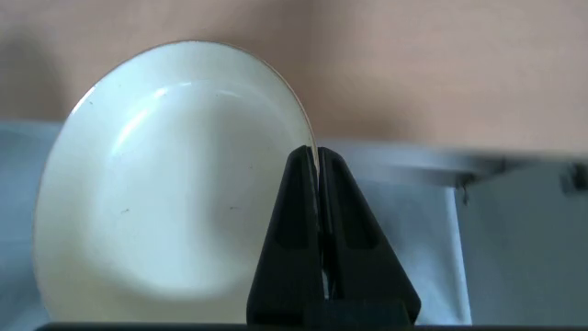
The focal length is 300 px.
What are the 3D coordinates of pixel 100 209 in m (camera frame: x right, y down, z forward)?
(-0.116, 0.026, 0.177)

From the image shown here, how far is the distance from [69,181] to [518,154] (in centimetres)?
25.1

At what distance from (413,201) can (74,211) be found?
859mm

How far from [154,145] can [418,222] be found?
0.84 meters

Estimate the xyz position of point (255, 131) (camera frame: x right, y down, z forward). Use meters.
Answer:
(-0.022, -0.019, 0.167)

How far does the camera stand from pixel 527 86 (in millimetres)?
167

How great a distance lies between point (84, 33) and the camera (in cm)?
29.7

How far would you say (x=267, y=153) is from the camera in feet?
0.54

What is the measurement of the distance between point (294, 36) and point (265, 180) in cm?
11.8

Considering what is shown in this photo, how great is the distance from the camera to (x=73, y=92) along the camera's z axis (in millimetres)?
282

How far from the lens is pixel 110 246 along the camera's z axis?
0.562ft

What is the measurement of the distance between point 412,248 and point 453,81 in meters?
0.78

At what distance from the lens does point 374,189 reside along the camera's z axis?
926 mm

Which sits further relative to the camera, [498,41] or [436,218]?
[436,218]

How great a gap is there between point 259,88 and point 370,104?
0.07m

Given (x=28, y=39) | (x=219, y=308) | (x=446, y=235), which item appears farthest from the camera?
(x=446, y=235)

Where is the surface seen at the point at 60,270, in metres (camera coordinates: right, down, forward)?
(-0.124, 0.055, 0.156)

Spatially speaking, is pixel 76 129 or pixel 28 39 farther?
pixel 28 39

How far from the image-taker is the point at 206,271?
163 millimetres

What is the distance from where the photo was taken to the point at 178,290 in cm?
16.2

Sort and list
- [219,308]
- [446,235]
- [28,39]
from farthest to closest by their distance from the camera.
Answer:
1. [446,235]
2. [28,39]
3. [219,308]

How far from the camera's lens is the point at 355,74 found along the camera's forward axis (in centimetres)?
19.9

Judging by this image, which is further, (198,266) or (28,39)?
(28,39)
